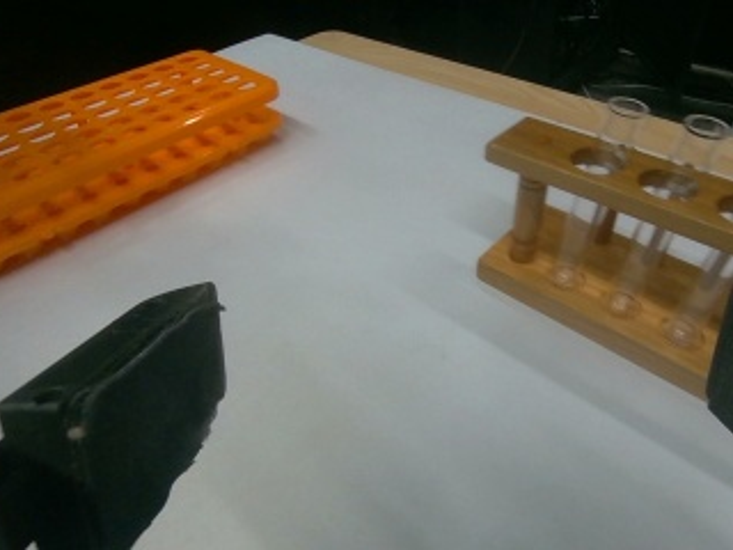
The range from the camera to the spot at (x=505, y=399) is 9 inches.
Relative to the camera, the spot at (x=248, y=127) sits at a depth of 16 inches.
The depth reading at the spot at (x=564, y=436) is 8 inches.
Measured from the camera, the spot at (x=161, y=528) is 8 inches away.
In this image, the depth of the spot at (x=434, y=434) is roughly 8 inches.
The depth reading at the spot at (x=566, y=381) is 9 inches.
